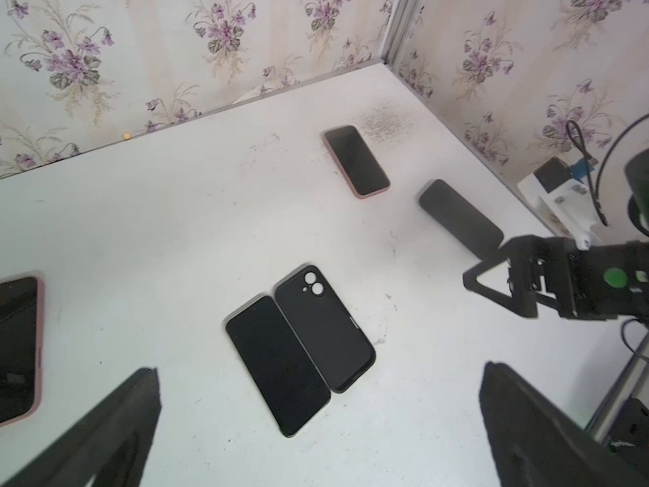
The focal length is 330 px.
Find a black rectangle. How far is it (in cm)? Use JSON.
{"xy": [285, 375], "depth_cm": 40.9}
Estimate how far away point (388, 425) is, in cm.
40.5
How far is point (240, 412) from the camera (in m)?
0.384
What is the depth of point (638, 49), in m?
0.507
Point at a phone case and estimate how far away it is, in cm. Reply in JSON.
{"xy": [340, 350], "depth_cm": 43.7}
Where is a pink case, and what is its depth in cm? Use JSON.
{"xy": [32, 274], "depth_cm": 42.2}
